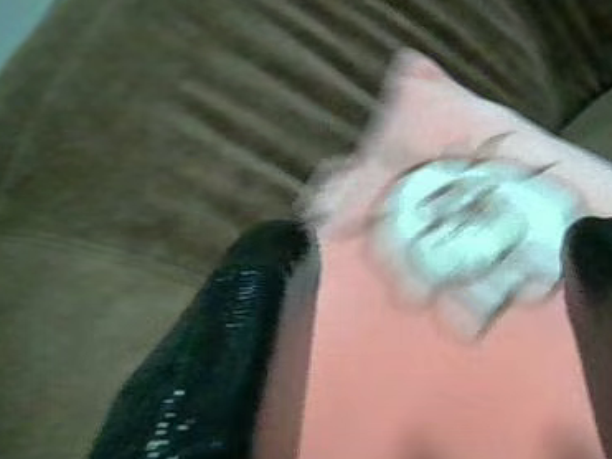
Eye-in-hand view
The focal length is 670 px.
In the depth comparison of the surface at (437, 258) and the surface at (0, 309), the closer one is the surface at (437, 258).
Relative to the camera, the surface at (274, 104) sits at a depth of 0.518 m.
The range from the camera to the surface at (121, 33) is 0.513 m.
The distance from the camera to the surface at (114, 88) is 0.498 m.
